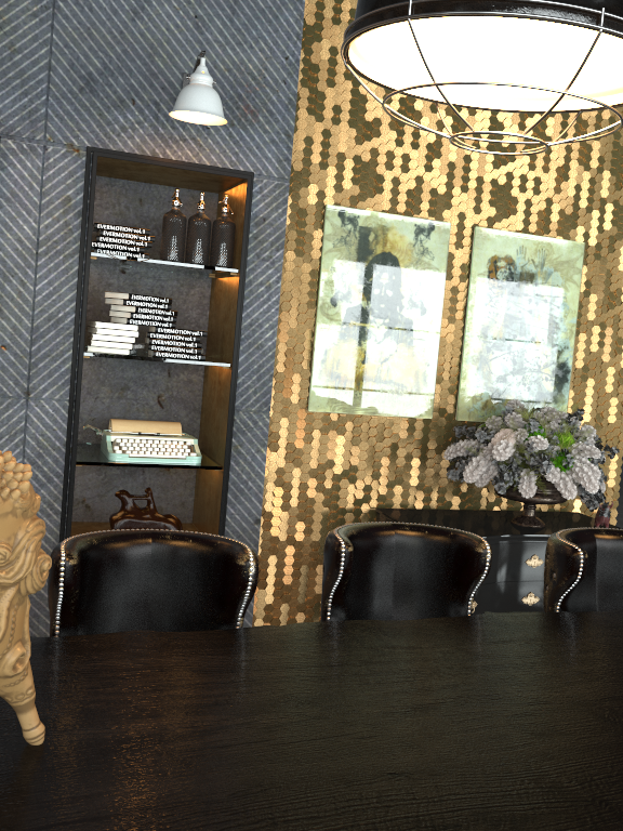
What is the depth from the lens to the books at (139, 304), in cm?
452.2
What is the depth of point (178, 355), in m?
4.602
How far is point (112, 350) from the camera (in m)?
4.484
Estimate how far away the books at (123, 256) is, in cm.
448.3
